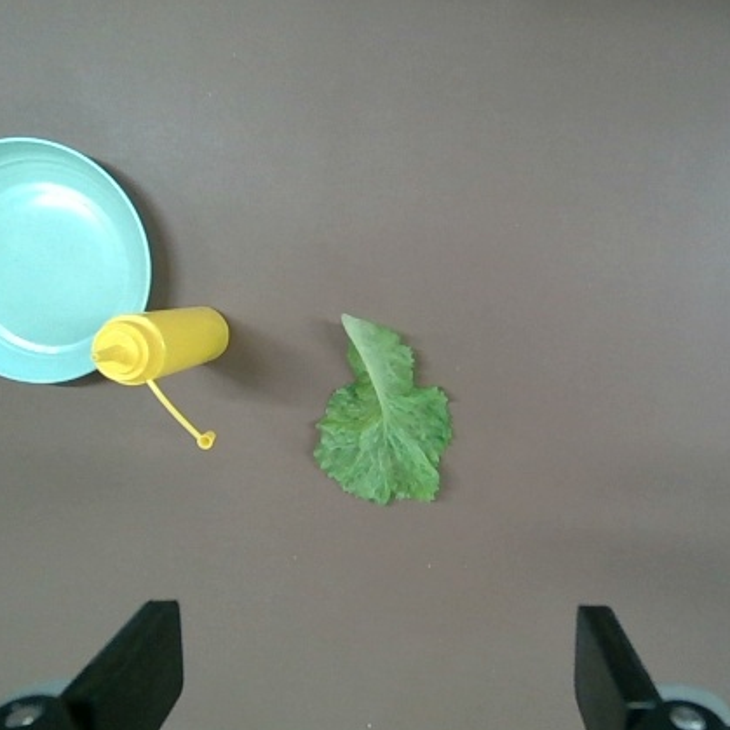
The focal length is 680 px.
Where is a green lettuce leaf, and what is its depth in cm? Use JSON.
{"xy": [384, 429], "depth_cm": 56.7}
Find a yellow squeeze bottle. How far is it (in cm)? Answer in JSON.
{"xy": [143, 347], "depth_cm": 43.2}
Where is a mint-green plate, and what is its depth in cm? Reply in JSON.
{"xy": [28, 243], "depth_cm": 56.4}
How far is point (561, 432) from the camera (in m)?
0.58
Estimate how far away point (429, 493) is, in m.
0.58
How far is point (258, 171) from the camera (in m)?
0.56
